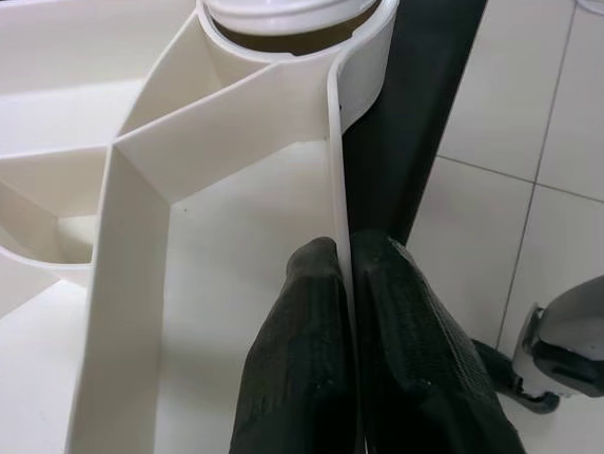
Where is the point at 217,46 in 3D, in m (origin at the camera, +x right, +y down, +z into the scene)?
(-0.028, -0.060, 0.141)

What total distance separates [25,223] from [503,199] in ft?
2.862

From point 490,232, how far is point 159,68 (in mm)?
814

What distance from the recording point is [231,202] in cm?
15.2

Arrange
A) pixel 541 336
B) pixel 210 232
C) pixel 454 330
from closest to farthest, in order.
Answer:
pixel 454 330, pixel 210 232, pixel 541 336

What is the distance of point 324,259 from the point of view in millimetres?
81

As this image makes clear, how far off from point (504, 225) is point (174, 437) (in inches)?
33.31

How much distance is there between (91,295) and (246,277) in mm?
46

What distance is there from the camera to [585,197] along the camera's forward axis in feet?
2.753

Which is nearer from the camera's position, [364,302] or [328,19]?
[364,302]

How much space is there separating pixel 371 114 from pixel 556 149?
90.2 centimetres

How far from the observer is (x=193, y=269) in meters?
0.144

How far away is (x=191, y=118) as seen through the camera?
133 mm

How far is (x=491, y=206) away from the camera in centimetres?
85.9

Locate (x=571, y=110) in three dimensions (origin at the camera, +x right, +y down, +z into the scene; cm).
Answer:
(58.7, -25.3, 91.0)

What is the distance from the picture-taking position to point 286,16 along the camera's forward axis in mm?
121

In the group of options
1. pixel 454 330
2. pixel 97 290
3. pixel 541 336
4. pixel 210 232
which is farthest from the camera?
pixel 541 336

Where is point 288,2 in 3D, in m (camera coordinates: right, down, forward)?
(-0.004, -0.063, 0.119)

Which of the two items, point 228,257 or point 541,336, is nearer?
point 228,257

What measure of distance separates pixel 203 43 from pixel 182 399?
12.2cm

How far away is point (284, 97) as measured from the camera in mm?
135

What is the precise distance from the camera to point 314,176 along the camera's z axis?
0.483 feet

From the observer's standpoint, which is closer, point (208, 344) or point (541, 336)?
point (208, 344)
